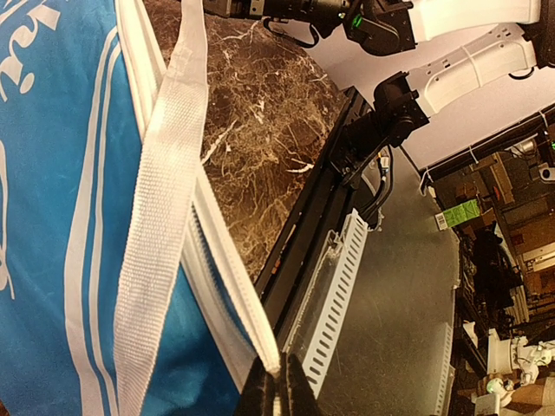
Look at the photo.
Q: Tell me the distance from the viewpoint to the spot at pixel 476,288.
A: 2855 millimeters.
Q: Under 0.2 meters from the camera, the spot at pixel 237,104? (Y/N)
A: N.
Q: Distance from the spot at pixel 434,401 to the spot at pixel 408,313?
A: 200 millimeters.
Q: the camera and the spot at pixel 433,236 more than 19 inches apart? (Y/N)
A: Y.
